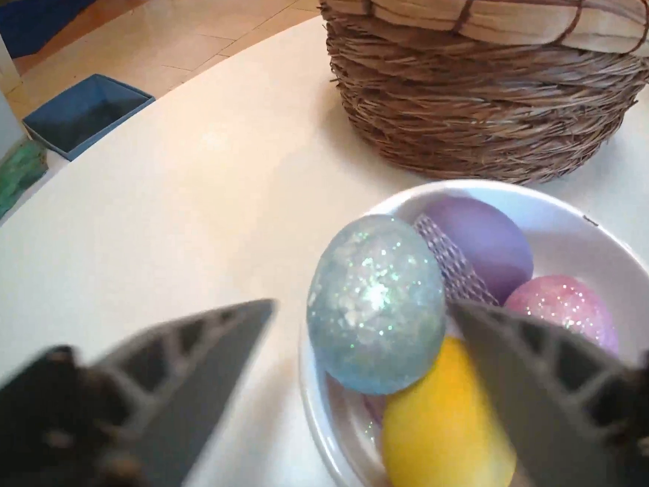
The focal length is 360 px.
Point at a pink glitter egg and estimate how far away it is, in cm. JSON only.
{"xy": [562, 310], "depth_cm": 11.2}
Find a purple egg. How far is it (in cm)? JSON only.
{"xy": [483, 243], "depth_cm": 13.7}
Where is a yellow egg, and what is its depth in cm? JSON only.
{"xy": [443, 444], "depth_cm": 9.2}
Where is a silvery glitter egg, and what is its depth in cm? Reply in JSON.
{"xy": [376, 305], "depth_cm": 9.3}
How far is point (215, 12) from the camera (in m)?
2.417
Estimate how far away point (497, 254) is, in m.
0.137
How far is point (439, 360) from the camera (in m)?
0.105
